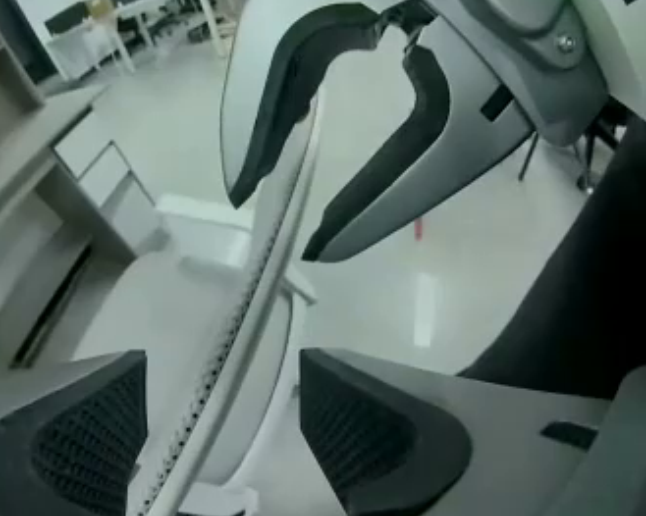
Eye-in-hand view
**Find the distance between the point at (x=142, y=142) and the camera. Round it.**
165 cm.

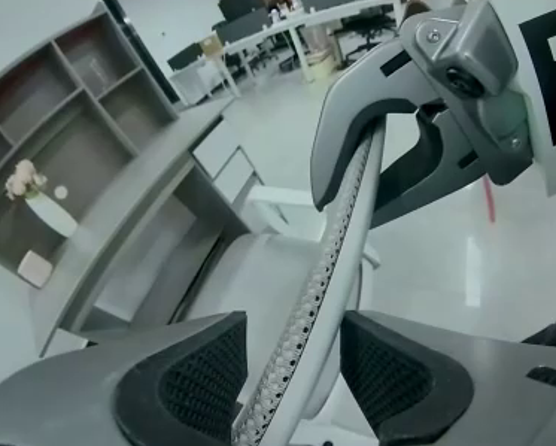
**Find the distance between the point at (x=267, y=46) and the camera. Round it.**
325 cm.

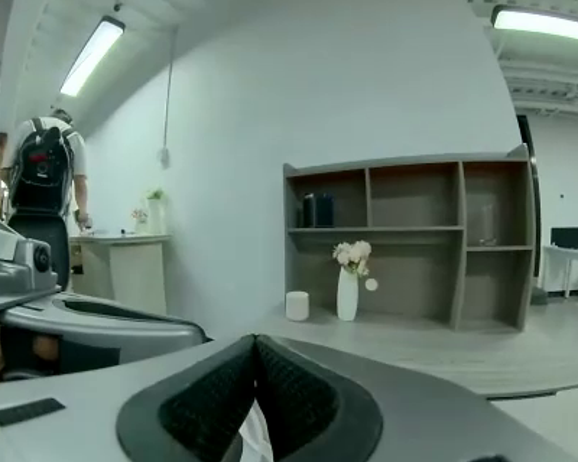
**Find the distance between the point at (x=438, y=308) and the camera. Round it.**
72 cm.

